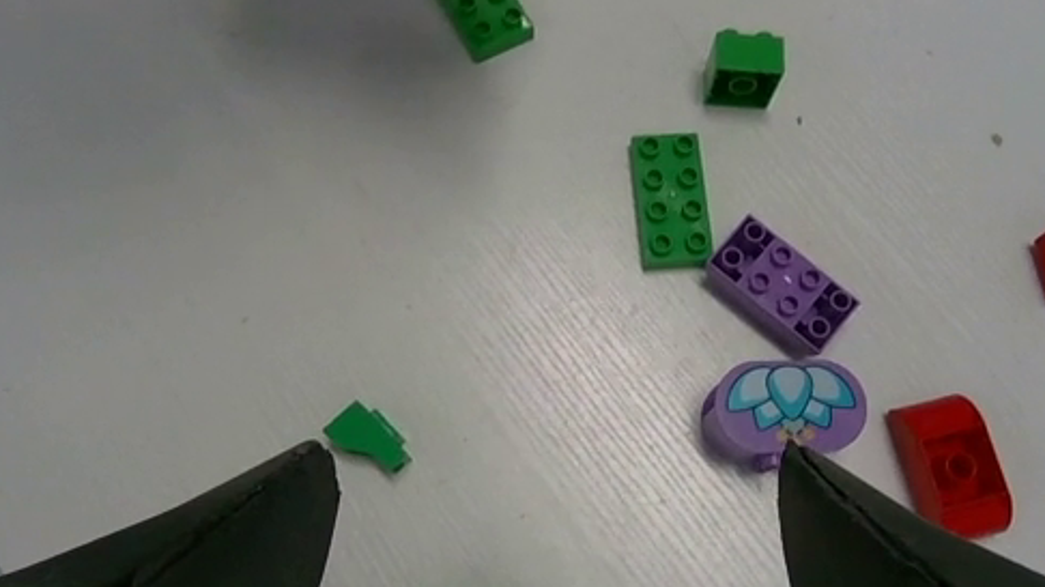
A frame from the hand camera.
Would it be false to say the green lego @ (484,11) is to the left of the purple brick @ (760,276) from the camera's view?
no
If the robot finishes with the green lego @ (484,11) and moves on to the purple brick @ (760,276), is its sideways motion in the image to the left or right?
right
